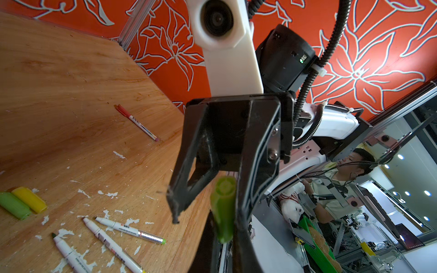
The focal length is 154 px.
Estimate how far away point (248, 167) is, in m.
0.084
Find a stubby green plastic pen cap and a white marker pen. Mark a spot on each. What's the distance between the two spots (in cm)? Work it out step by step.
Stubby green plastic pen cap: at (222, 213), depth ~ 7.8 cm
White marker pen: at (128, 230), depth ~ 27.1 cm
Offset in the image plane ~ 20.8 cm
Depth offset = 27.1 - 7.8 = 19.3 cm
Straight-line distance = sqrt(offset in the image plane**2 + depth offset**2) = sqrt(20.8**2 + 19.3**2) = 28.4 cm
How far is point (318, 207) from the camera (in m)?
1.260
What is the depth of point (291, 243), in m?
0.720
